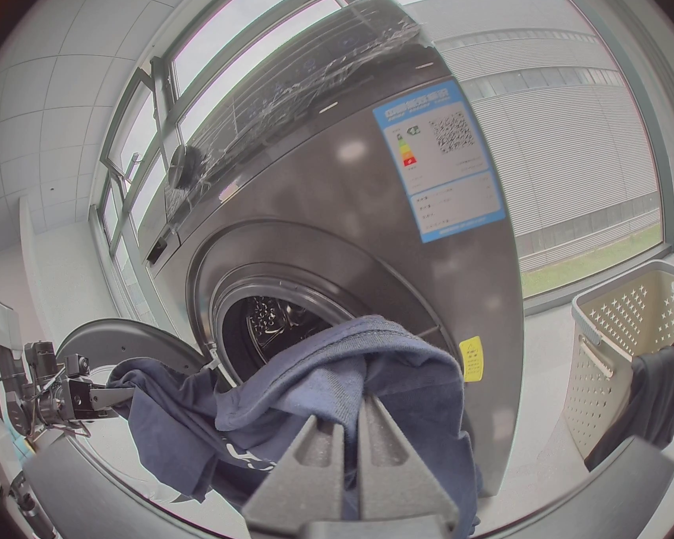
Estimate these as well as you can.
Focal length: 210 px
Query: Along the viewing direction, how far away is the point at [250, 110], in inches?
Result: About 6.3 in.
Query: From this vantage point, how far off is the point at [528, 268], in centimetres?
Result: 72.5 cm from the camera.
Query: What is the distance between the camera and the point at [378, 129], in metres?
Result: 0.134 m or so.
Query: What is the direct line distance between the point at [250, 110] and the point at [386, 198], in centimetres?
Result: It comes to 15.7 cm.
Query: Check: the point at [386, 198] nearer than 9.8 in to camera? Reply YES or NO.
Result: YES.
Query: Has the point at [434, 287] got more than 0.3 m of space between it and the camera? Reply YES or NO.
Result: NO.
